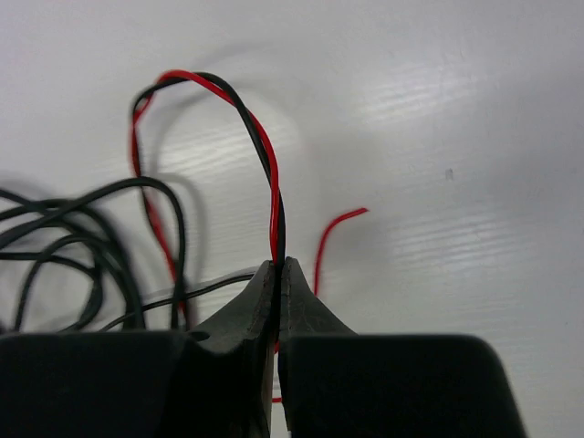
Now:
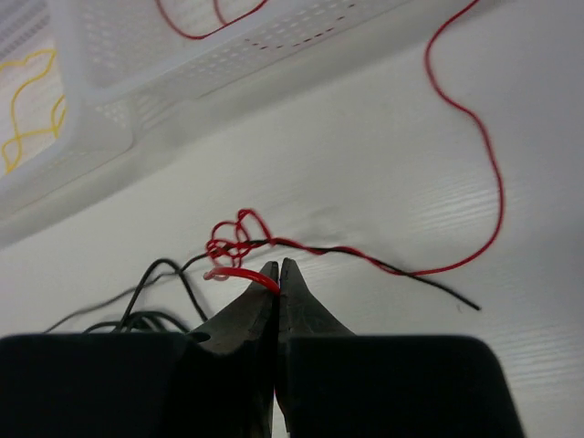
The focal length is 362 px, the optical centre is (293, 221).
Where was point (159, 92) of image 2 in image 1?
out of view
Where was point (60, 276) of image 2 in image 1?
out of view
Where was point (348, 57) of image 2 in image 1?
out of view
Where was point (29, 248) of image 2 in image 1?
out of view
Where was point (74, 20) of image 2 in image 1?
out of view
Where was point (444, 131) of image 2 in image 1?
out of view
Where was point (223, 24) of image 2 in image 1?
out of view
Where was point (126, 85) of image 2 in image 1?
out of view
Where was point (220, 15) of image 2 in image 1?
out of view
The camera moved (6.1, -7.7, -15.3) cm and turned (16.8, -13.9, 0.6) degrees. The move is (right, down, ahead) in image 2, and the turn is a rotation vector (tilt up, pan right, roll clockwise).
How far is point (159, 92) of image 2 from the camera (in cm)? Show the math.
Match in image 1: out of view, so can't triangulate
Depth ≈ 31.4 cm
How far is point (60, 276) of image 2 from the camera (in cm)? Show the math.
Match in image 1: out of view, so can't triangulate
Depth ≈ 43.1 cm
